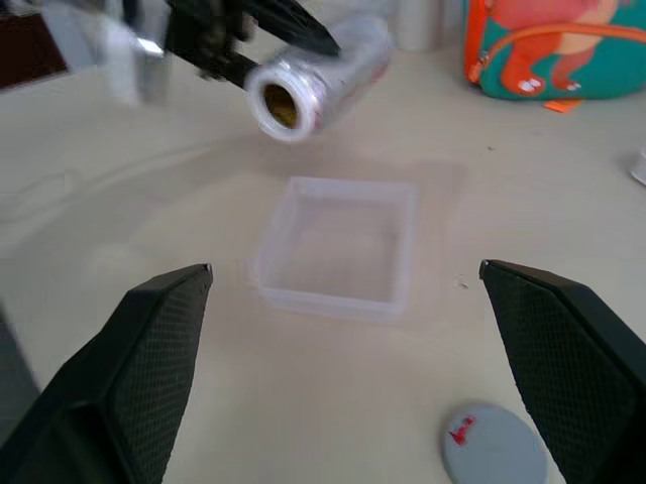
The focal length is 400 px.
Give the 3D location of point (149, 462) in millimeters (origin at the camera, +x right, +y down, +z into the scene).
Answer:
(-27, 37, 65)

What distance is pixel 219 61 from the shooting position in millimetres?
278

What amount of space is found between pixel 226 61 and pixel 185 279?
0.239 m

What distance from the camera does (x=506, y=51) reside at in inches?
18.35

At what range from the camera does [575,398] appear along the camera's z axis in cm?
6.6

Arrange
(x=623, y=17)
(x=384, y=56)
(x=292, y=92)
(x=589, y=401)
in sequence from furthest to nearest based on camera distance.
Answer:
(x=623, y=17), (x=384, y=56), (x=292, y=92), (x=589, y=401)

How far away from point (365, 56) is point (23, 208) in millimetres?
353

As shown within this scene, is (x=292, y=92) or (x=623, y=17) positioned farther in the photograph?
(x=623, y=17)

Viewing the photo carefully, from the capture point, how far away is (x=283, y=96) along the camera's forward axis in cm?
26.8

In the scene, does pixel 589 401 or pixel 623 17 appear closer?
pixel 589 401

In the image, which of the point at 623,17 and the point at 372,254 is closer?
the point at 372,254

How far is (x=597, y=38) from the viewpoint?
0.441m

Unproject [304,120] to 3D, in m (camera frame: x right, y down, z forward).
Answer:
(-0.007, -0.076, 0.251)

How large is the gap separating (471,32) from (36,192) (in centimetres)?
52.8

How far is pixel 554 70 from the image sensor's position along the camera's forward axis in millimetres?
461

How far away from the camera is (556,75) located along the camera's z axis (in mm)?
463

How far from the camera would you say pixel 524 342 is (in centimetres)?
8.2

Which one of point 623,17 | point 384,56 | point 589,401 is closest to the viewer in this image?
point 589,401

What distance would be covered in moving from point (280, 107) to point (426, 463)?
23.0 cm

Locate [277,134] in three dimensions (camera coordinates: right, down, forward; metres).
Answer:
(-0.026, -0.073, 0.271)

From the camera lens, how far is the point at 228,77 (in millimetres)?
291

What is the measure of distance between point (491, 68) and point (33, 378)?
546 millimetres

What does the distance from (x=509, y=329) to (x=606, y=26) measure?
0.515 m
